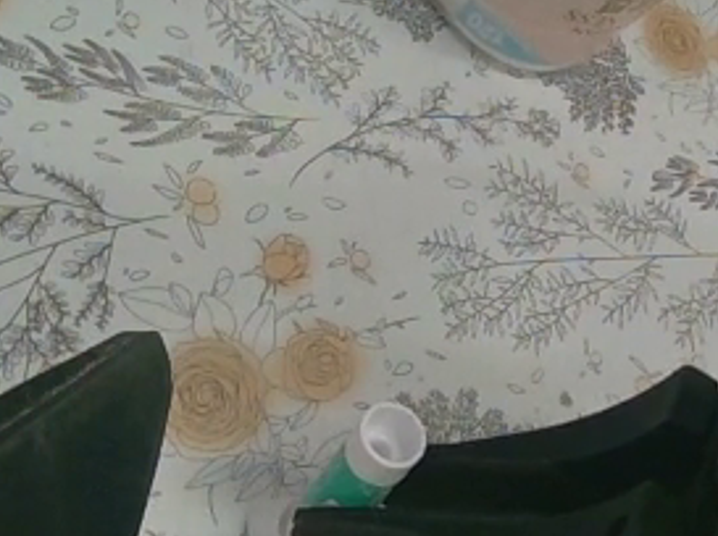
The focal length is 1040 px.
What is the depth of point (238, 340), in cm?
35.8
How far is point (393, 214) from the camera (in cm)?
40.2
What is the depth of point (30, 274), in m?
0.330
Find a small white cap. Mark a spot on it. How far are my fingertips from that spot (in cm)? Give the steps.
Where the fingertips would meet: at (467, 360), depth ≈ 14.9 cm
Small white cap: at (387, 442), depth ≈ 28.6 cm
Ahead = object depth − fingertip depth = 28.6 − 14.9 = 13.7 cm
Right of the fingertips ≈ -2.3 cm
Down from the fingertips ≈ 3.9 cm
Straight-line distance = √(ahead² + right² + down²) = √(13.7² + (-2.3)² + 3.9²) = 14.4 cm
